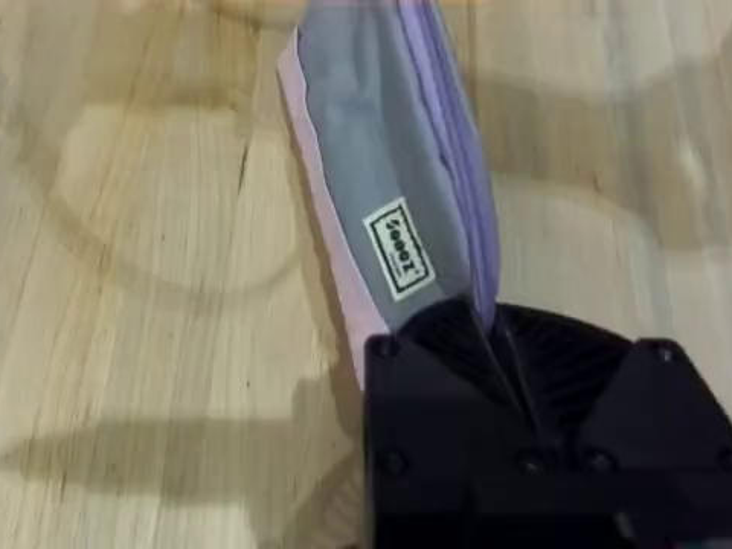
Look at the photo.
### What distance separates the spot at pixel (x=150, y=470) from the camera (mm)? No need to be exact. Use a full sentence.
The distance from the camera to the spot at pixel (x=150, y=470) comes out to 242 mm.

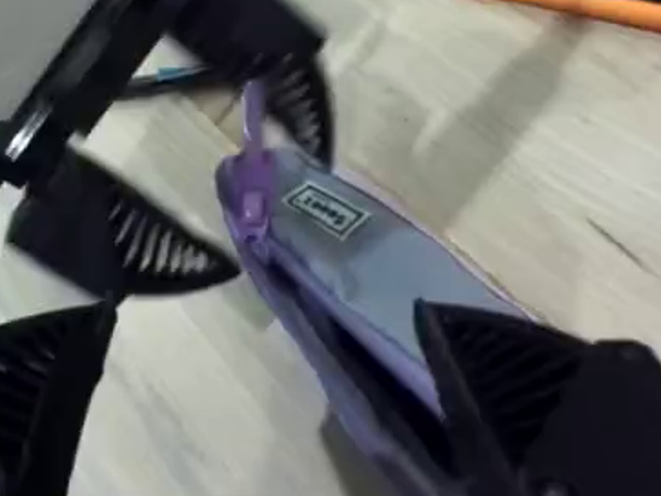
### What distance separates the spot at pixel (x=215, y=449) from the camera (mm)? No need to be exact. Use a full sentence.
The distance from the camera to the spot at pixel (x=215, y=449) comes out to 368 mm.

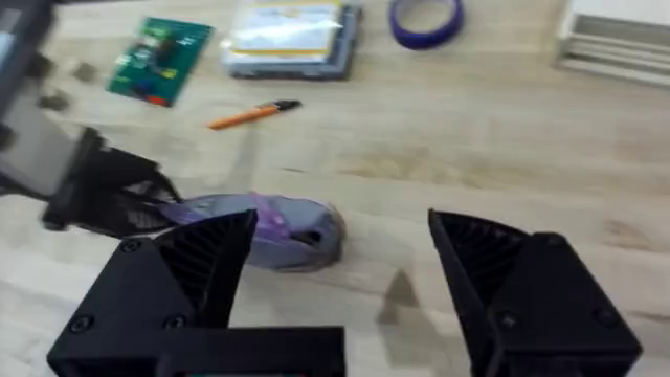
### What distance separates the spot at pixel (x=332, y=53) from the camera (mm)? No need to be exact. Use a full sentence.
The distance from the camera to the spot at pixel (x=332, y=53) comes out to 513 mm.

